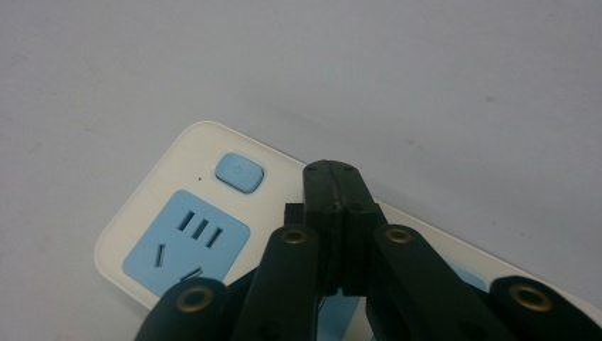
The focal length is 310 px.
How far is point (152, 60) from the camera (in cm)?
18.3
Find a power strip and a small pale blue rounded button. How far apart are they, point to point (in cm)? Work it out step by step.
Power strip: at (190, 228), depth ≈ 11.0 cm
Small pale blue rounded button: at (239, 172), depth ≈ 11.6 cm
Gap across the image ≈ 2.5 cm
Depth gap = 11.6 - 11.0 = 0.6 cm
Total distance = √(gap across the image² + depth gap²) = √(2.5² + 0.6²) = 2.6 cm
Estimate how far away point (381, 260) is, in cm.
6.6
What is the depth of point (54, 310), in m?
0.128
